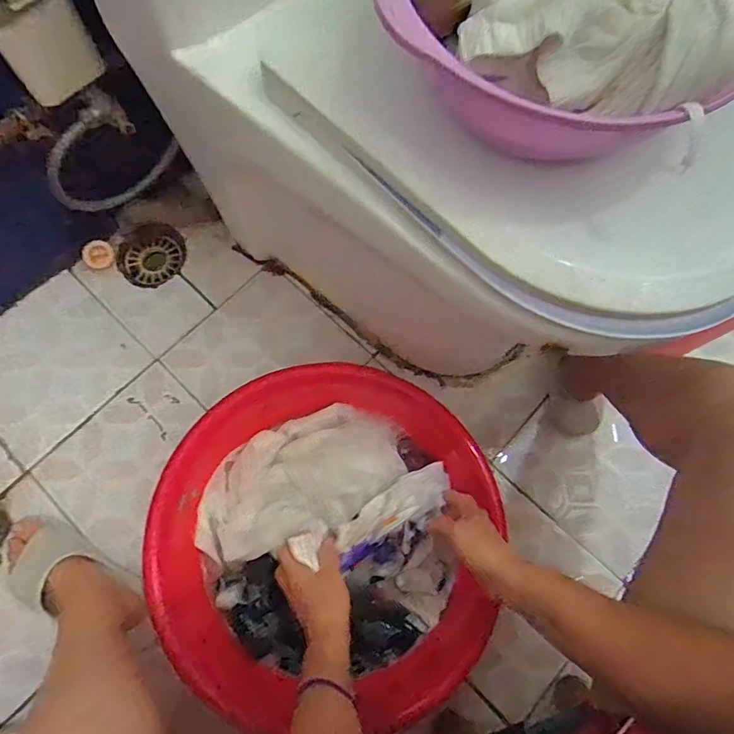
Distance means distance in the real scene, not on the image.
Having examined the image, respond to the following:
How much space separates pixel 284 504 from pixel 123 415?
12.28 inches

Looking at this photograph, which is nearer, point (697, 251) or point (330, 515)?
point (330, 515)

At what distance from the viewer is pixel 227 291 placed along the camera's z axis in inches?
32.49

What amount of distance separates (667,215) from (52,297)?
1019 mm

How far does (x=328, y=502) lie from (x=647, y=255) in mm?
793

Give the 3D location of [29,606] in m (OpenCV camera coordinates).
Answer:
(-0.456, 0.324, 0.676)

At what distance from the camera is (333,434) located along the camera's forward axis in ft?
2.22

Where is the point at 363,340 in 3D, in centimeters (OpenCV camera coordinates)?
(-0.6, -4.4, 82.0)

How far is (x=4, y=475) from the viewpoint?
0.74 meters

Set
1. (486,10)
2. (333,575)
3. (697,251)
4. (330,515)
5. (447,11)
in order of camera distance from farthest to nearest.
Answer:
(697,251), (330,515), (333,575), (447,11), (486,10)

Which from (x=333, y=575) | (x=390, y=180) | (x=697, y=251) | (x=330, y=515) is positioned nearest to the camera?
(x=390, y=180)

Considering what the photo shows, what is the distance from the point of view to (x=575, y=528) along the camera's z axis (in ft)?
2.43

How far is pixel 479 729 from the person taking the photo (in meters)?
0.65

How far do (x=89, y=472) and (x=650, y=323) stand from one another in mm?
755

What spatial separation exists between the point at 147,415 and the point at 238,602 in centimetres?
31.5

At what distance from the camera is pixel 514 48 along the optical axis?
30.2cm

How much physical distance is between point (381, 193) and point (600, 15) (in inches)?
7.34

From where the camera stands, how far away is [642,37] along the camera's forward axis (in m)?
0.30

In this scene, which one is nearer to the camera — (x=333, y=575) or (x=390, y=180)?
(x=390, y=180)

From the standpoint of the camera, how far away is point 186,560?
0.61m

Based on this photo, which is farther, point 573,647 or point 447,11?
point 573,647

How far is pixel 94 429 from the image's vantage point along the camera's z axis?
0.77 m

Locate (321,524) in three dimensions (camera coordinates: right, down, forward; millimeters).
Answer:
(-59, 204, 649)
